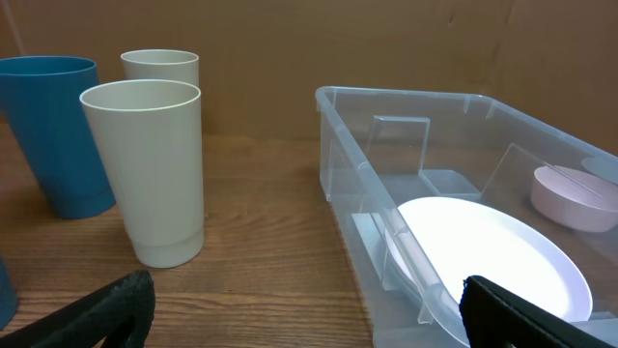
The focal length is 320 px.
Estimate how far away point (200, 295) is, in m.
0.29
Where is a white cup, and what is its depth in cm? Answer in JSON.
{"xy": [142, 111], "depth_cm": 22.3}
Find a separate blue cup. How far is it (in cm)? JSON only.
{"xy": [43, 81], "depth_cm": 27.8}
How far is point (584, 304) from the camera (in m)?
0.27
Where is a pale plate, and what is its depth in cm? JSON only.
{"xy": [477, 242], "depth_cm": 35.0}
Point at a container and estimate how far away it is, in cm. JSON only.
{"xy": [415, 145], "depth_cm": 49.5}
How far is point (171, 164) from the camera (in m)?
0.26
